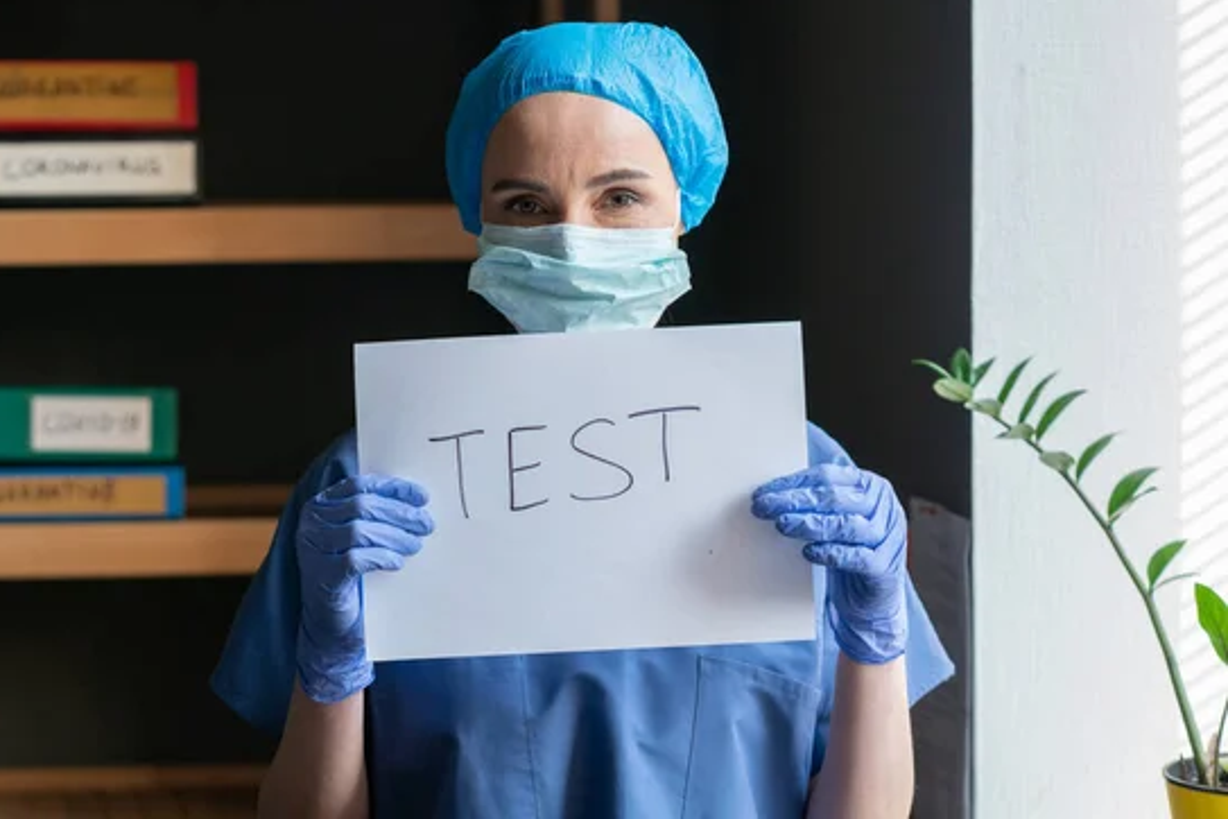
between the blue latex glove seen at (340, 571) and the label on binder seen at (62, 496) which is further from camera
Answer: label on binder
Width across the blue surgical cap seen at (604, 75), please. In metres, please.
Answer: 0.18
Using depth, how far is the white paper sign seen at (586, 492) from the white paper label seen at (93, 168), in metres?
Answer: 0.88
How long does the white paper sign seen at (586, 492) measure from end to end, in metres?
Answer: 0.29
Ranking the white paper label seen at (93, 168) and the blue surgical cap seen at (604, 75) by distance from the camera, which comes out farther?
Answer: white paper label
